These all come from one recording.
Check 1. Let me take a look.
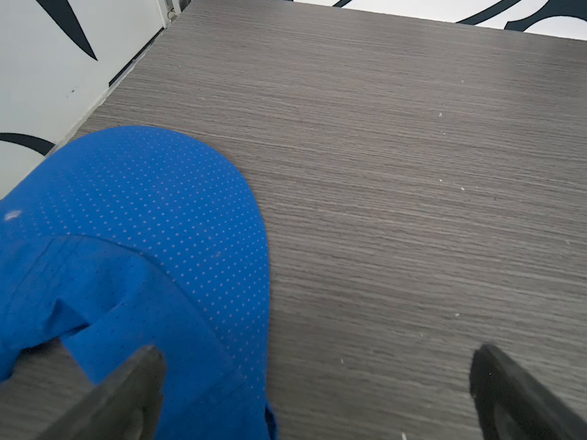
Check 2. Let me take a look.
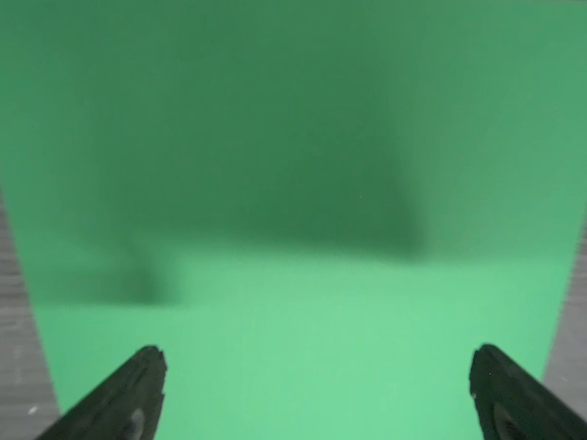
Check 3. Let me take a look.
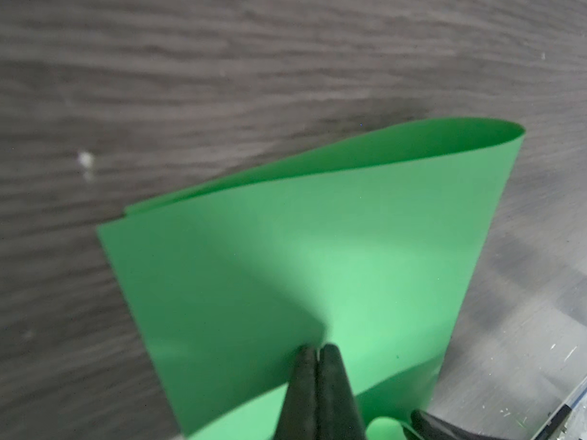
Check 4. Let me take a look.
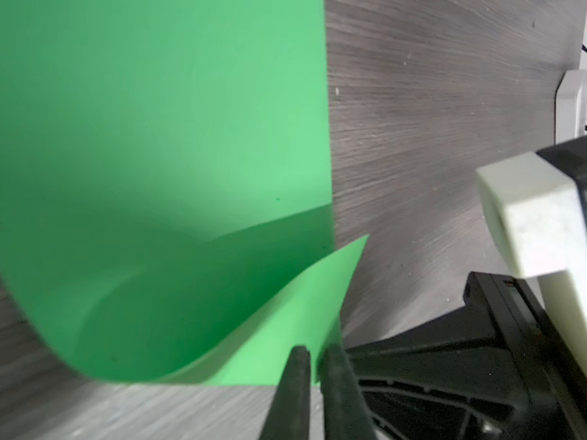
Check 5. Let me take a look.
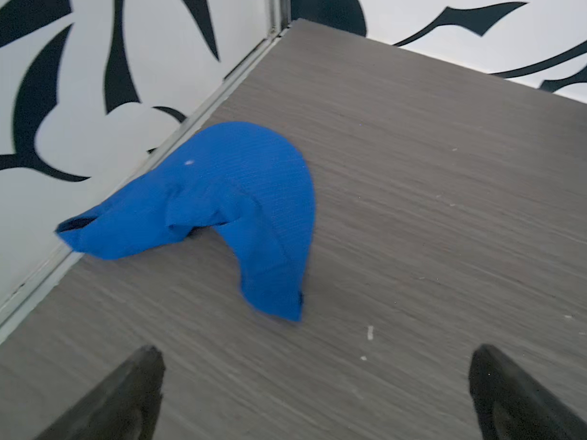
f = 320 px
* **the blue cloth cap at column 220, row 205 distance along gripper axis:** 0.149 m
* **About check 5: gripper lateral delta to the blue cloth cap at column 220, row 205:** 0.068 m left
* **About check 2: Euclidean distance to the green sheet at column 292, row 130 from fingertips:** 0.067 m
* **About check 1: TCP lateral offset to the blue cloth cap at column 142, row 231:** 0.077 m left
